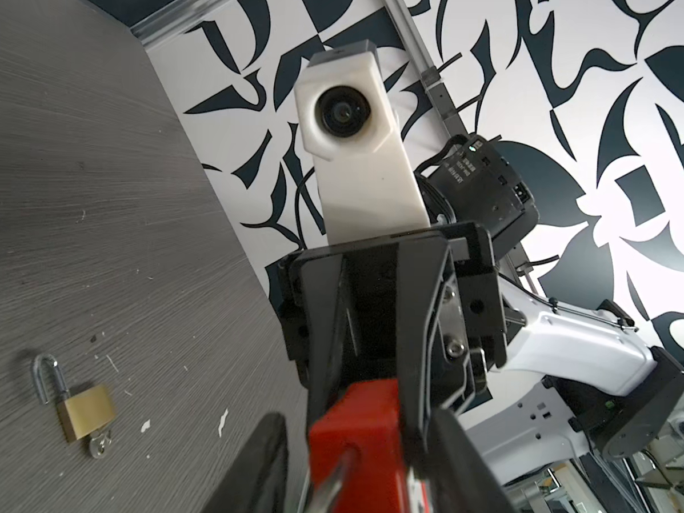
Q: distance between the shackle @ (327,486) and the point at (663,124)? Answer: 34.9 inches.
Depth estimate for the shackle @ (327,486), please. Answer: 3.4 inches.
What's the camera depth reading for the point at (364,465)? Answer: 3.5 inches.
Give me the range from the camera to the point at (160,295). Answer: 17.0 inches.
